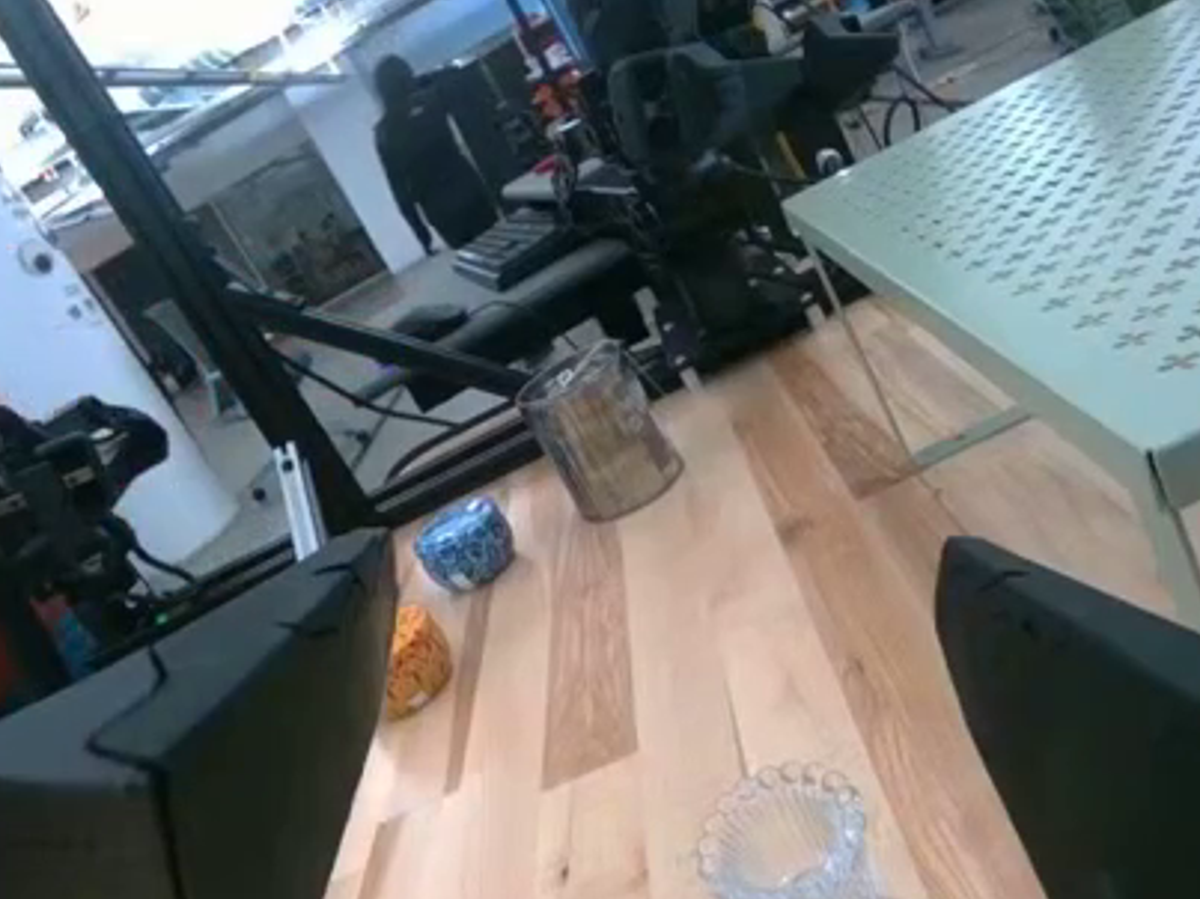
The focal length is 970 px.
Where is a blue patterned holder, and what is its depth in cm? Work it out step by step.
Location: (463, 549)
Edges: (426, 567), (508, 526)
Apparent size = √((508 - 426)² + (567 - 526)²) = 92 px
Real size ≈ 6.0 cm
Distance = focal length · real size / apparent size = 970 · 6.0 / 92 = 63.3 cm
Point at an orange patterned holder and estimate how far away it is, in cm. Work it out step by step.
Location: (421, 656)
Edges: (414, 709), (428, 615)
Apparent size = √((428 - 414)² + (709 - 615)²) = 95 px
Real size ≈ 5.1 cm
Distance = focal length · real size / apparent size = 970 · 5.1 / 95 = 52.1 cm
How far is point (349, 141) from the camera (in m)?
4.633
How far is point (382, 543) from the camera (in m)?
0.103
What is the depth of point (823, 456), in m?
0.559
